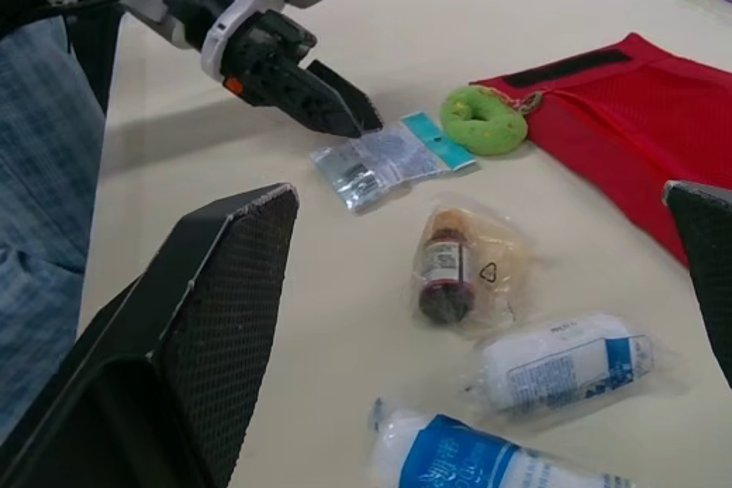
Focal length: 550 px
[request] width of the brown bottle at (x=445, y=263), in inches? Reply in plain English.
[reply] From the image, the width of the brown bottle at (x=445, y=263) is estimated at 1.0 in.
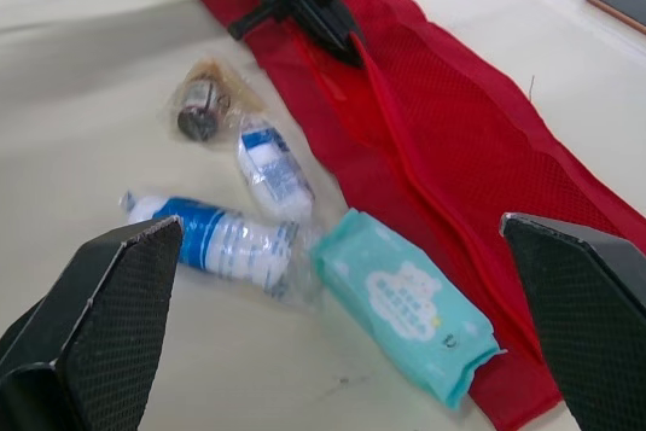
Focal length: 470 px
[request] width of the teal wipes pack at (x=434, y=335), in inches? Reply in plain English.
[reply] From the image, the width of the teal wipes pack at (x=434, y=335) is estimated at 1.8 in.
